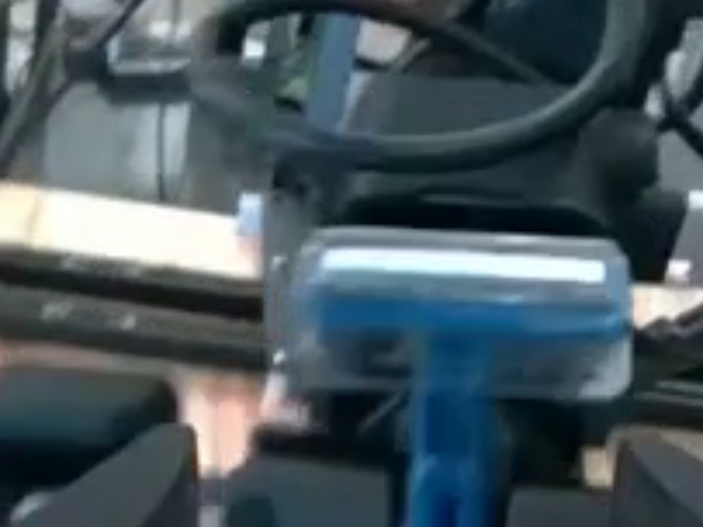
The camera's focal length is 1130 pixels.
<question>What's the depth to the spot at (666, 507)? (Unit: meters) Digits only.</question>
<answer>0.091</answer>
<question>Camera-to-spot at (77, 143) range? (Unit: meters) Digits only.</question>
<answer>2.682</answer>
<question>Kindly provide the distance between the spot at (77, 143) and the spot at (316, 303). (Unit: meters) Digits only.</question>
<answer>2.645</answer>
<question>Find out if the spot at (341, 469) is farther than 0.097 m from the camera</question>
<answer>yes</answer>
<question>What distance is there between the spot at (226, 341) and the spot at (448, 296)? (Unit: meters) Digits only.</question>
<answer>0.521</answer>
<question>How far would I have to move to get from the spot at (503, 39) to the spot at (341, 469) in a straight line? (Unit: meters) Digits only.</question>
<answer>0.103</answer>
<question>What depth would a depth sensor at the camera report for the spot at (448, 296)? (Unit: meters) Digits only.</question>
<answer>0.133</answer>
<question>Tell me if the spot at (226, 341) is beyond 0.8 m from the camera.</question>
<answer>no</answer>
